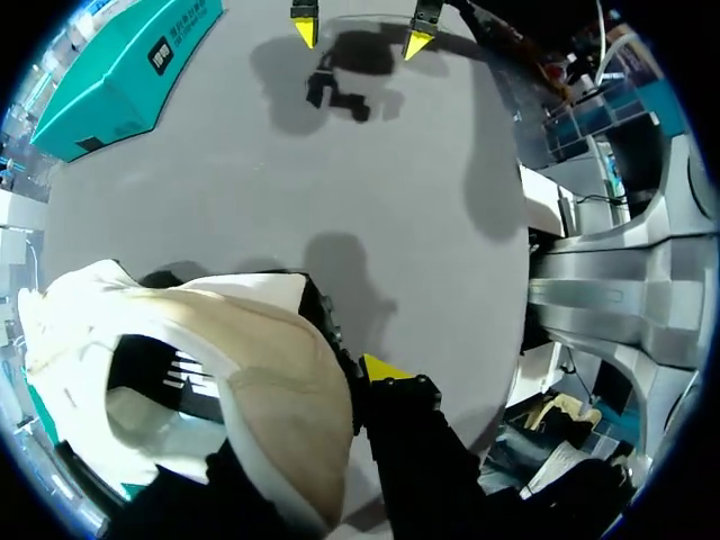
Can you tell me whether the spot at (266, 252) or the spot at (470, 146) is closer to the camera? The spot at (266, 252).
Can you tell me whether the spot at (441, 131) or the spot at (286, 105) is closer to the camera? The spot at (286, 105).
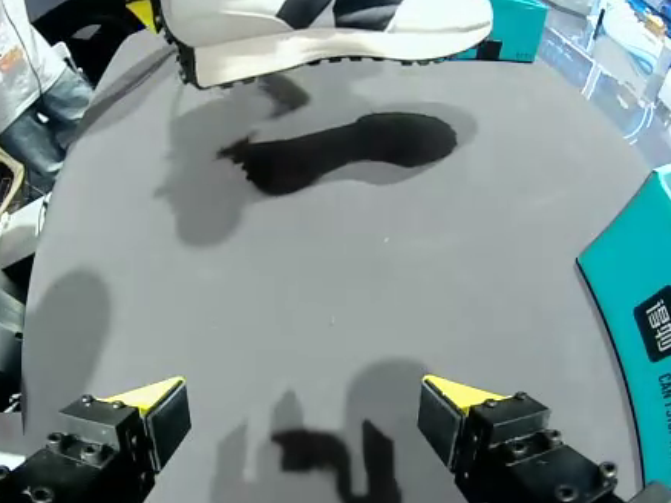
Can you tell me whether the spot at (192, 420) or the white shoe at (311, 0) is closer to the camera? The white shoe at (311, 0).
Can you tell me whether the spot at (161, 264) or the spot at (141, 147) is closer to the camera? The spot at (161, 264).
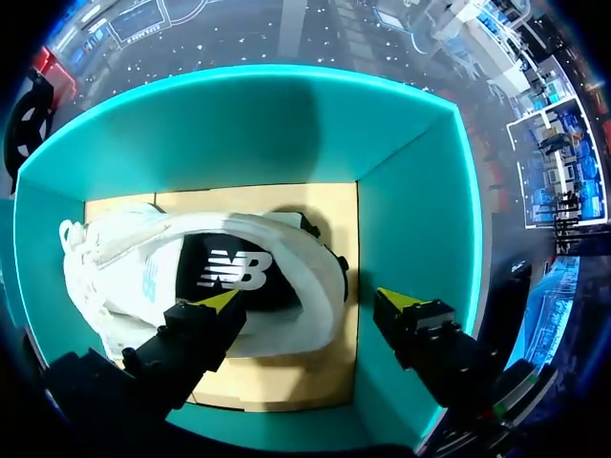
Can you tell me whether the spot at (355, 350) or the spot at (199, 171) is closer to the camera? The spot at (199, 171).
Can you tell me whether the teal shoebox at (410, 191) or the spot at (437, 225) is closer to the camera? The spot at (437, 225).
